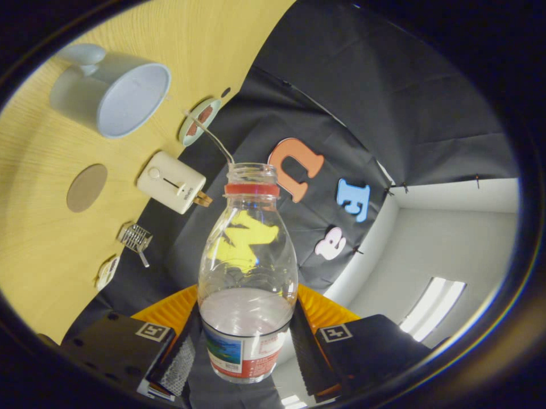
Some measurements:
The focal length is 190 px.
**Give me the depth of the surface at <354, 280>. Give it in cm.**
145.5 centimetres

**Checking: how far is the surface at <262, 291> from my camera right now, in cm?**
8.1 centimetres

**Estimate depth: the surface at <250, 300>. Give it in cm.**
7.9 centimetres

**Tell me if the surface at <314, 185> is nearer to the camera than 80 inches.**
Yes

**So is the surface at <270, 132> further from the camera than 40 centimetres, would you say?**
Yes

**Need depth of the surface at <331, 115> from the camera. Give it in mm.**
958 millimetres

